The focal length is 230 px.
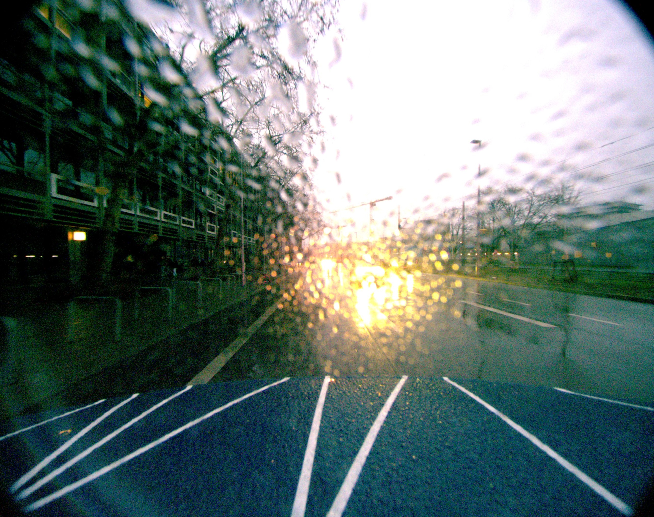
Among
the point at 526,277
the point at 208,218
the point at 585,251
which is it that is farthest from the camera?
the point at 585,251

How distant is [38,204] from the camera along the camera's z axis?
10.6m

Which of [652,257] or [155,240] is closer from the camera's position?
[155,240]

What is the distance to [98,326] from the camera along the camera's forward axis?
578 centimetres

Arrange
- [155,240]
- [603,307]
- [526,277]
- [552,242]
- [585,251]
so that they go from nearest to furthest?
1. [603,307]
2. [526,277]
3. [155,240]
4. [585,251]
5. [552,242]

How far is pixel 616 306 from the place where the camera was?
6.86 metres

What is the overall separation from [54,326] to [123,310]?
182 cm

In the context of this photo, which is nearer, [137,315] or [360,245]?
[137,315]

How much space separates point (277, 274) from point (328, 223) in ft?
118

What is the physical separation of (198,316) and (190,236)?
20754 millimetres

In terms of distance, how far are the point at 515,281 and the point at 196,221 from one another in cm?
2852

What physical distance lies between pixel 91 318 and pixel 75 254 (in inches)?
418

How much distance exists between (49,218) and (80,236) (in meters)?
2.77

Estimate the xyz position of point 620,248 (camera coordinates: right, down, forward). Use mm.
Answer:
(41171, -1765, 32348)

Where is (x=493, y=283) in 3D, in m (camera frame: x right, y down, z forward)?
(8.86, 1.20, 12.33)

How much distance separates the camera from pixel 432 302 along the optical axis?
8147 millimetres

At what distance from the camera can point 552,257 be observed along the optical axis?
4253 cm

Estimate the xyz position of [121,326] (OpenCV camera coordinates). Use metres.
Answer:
(-5.22, 1.64, 5.80)

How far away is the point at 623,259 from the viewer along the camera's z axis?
3203 cm

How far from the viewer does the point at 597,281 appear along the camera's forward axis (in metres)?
11.5

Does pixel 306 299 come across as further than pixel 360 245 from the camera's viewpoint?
No

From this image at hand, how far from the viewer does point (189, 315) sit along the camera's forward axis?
23.4 feet

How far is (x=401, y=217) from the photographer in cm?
3469
